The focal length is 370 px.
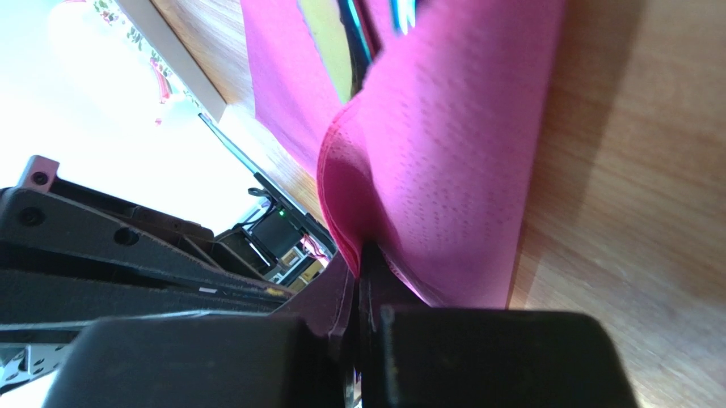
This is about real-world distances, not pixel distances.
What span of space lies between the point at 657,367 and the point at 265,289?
138 mm

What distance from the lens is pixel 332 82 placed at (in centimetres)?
9.5

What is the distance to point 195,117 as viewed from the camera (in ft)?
2.32

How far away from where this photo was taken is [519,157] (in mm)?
58

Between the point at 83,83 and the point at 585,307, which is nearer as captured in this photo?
the point at 585,307

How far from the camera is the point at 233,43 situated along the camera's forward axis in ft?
0.48

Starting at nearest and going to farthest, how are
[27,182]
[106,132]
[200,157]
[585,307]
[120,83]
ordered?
[585,307] → [27,182] → [120,83] → [106,132] → [200,157]

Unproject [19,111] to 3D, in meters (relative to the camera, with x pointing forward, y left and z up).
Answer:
(0.518, 0.485, 0.130)

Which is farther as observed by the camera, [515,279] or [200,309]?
[200,309]

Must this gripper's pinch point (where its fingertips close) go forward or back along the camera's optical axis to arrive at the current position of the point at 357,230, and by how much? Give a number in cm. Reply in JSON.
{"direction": "back", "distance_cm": 2.9}

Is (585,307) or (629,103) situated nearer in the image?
(629,103)

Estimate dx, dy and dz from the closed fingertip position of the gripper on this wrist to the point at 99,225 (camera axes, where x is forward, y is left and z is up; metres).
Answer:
(0.004, 0.109, 0.007)

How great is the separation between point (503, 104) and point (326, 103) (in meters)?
0.07

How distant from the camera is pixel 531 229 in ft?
0.24

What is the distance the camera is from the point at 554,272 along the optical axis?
0.08m

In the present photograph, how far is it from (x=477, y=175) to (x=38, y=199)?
0.17 meters

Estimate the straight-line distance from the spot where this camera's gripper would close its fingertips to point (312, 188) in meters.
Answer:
0.14

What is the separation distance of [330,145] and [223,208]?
2.677 feet

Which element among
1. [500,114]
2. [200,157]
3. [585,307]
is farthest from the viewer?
[200,157]

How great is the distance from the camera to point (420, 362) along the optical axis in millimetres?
31

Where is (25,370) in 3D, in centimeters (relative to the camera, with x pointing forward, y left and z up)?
(24.6, 22.6, -11.4)

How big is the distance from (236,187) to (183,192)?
11.8 centimetres

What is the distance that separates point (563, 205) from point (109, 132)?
728 millimetres

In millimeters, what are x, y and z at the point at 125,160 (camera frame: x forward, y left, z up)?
(662, 424, 77)

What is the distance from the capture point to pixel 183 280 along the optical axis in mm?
159

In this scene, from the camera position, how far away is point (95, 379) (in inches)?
1.20

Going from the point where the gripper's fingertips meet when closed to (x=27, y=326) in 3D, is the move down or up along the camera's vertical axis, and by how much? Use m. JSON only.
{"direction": "down", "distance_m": 0.030}
